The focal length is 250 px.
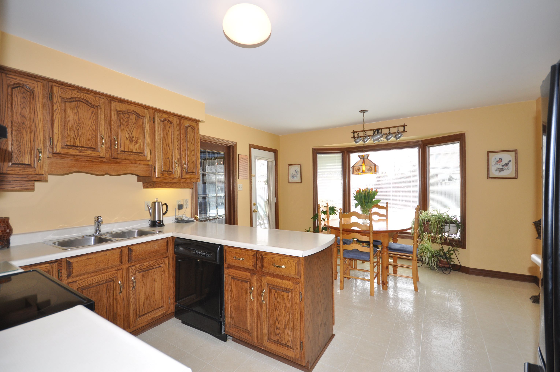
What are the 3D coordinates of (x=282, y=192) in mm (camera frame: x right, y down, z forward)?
(63, 148, 5398)

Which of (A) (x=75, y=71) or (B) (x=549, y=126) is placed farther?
(A) (x=75, y=71)

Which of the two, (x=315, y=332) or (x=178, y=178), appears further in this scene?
(x=178, y=178)

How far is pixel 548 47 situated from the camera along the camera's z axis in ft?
6.81

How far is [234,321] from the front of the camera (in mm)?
2139

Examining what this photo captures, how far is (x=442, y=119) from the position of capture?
154 inches

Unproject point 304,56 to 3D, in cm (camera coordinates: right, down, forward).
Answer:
(22, -112, 218)

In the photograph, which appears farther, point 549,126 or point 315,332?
point 315,332

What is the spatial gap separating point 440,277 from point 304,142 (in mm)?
3259

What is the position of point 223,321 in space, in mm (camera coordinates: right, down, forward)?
(-493, 1177, 2188)

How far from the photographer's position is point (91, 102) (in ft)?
7.36

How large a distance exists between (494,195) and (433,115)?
146 centimetres

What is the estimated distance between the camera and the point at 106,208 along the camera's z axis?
2.60 m

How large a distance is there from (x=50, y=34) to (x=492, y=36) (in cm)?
331

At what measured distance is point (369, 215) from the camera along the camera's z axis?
299 cm

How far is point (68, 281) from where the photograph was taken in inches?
72.5

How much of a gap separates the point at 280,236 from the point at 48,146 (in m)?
2.01

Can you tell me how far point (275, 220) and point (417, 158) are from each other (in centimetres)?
294

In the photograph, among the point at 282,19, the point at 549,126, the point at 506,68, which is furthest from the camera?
the point at 506,68

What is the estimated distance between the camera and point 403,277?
128 inches

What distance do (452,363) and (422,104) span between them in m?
3.03

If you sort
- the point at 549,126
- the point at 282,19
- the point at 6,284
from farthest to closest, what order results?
the point at 282,19, the point at 6,284, the point at 549,126

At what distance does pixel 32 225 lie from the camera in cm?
210
